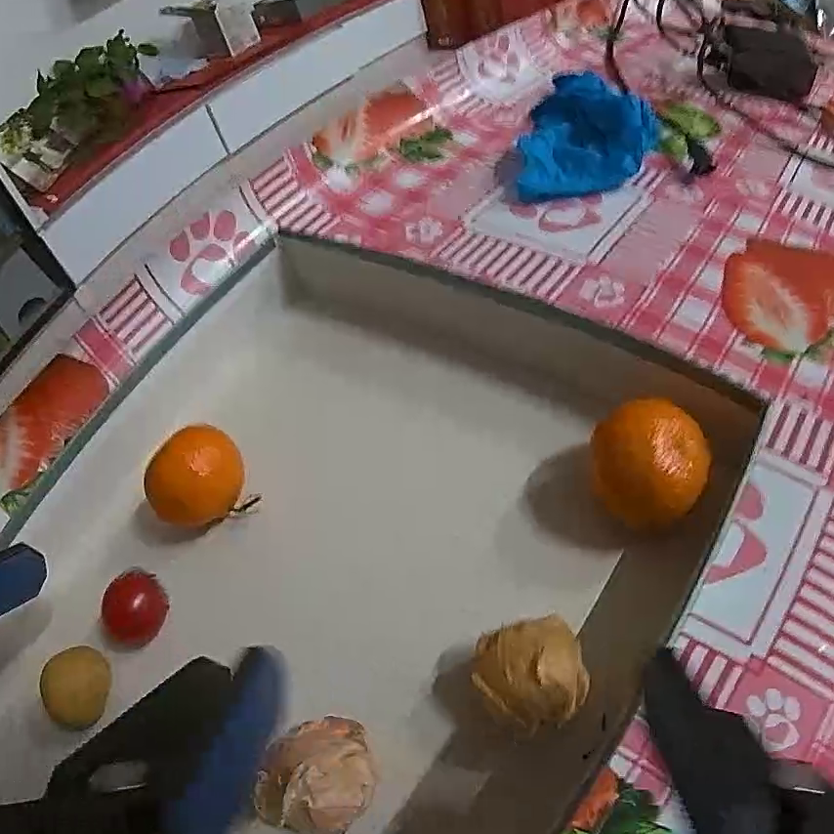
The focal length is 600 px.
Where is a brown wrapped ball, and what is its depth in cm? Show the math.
Position in the image: (529, 675)
Opposite edges: (473, 690), (582, 661)
Size in the image = √((582 - 473)² + (690 - 661)²) = 113 px
Real size ≈ 2.8 cm
Distance = focal length · real size / size in the image = 600 · 2.8 / 113 = 14.9 cm
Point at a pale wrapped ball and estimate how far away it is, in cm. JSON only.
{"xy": [317, 774], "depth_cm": 12.8}
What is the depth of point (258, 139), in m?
1.413
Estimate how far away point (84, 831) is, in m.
0.061
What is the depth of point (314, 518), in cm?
19.6
